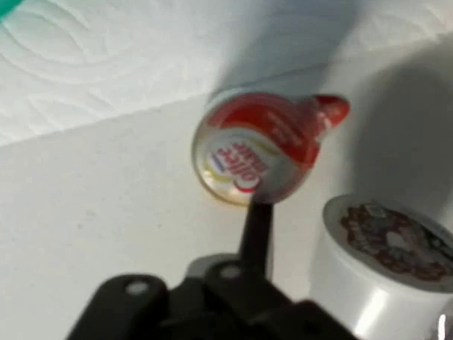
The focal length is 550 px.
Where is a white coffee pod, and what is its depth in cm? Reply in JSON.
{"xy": [380, 305], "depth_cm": 15.0}
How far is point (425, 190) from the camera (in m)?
0.190
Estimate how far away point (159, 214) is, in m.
0.181
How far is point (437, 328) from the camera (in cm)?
19.8
